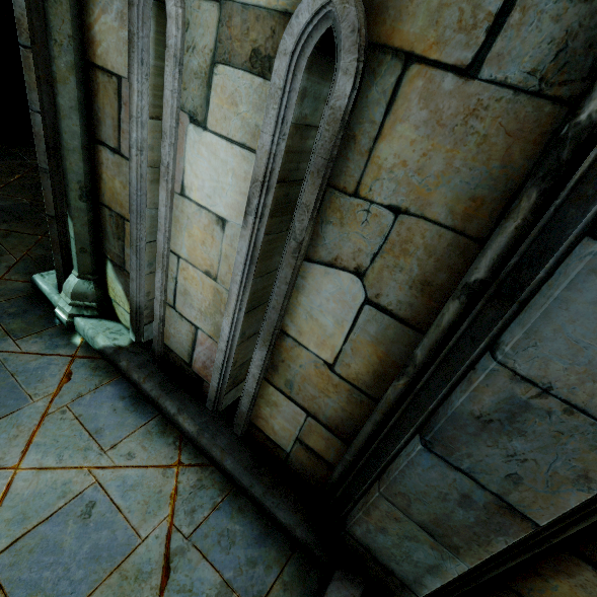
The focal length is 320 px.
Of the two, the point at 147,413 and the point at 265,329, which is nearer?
the point at 265,329

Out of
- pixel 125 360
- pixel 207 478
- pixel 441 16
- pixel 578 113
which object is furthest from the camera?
pixel 125 360

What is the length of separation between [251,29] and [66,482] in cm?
265

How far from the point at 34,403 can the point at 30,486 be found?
607 mm

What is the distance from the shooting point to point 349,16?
3.65ft

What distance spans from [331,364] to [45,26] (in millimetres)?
2557

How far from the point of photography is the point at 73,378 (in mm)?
2537

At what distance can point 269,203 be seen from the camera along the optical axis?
161cm

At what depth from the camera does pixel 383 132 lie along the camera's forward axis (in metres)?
1.22

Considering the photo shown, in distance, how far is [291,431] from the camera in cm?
211

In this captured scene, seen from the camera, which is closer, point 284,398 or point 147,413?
point 284,398

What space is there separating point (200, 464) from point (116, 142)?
2262 millimetres

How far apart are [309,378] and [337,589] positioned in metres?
1.18

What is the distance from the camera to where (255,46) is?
138 centimetres

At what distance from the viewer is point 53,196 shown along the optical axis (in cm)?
250

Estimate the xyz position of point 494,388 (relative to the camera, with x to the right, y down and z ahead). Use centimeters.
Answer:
(66, 31, 111)

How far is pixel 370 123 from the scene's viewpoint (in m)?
1.23

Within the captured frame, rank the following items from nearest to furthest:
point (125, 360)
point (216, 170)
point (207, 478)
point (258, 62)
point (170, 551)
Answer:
point (258, 62) < point (216, 170) < point (170, 551) < point (207, 478) < point (125, 360)

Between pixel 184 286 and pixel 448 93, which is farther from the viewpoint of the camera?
pixel 184 286

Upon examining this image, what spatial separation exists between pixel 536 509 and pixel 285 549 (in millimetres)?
1513

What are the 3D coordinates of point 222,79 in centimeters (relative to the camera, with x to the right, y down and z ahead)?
(-36, -102, 152)

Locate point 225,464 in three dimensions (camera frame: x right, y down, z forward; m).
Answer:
(-0.50, 1.15, 2.22)

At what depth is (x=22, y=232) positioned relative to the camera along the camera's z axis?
384 cm
